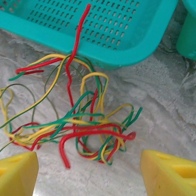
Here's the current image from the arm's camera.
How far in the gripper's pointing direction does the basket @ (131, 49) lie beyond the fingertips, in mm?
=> 60 mm
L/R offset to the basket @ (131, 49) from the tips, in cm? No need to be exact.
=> Right 3 cm
